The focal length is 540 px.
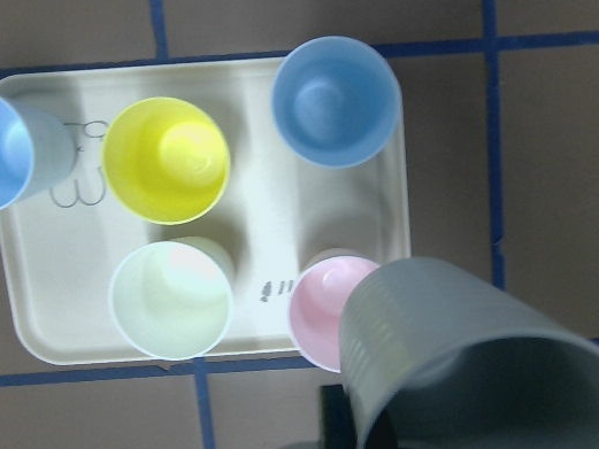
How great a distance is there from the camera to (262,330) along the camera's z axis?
417 millimetres

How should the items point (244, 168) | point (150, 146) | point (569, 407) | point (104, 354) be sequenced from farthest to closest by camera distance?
point (104, 354) > point (244, 168) > point (150, 146) > point (569, 407)

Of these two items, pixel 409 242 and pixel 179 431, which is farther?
pixel 179 431

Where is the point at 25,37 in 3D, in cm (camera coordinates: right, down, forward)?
(-19.4, -13.3, 38.6)

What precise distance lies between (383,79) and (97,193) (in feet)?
0.743

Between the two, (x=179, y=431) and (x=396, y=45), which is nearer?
(x=396, y=45)

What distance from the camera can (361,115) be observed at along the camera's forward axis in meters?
0.357

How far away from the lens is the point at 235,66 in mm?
383

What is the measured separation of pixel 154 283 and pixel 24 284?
0.396 feet

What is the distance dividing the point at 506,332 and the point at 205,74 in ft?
1.000

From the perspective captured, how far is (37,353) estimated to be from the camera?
1.414ft

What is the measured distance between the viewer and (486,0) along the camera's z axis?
14.75 inches

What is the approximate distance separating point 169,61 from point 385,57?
0.154m

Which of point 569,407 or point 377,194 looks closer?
point 569,407

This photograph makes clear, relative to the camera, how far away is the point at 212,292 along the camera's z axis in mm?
385

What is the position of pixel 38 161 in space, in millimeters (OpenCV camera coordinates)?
(-156, -38, 325)

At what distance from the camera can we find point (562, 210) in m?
0.402

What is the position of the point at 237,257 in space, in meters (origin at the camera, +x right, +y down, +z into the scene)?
(-0.047, 0.025, 0.407)

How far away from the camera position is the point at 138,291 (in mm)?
361

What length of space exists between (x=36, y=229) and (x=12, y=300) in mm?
62

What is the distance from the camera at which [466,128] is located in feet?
1.286

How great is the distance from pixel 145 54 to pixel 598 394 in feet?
1.139

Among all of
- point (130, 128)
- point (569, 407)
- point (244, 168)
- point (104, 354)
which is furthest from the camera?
point (104, 354)
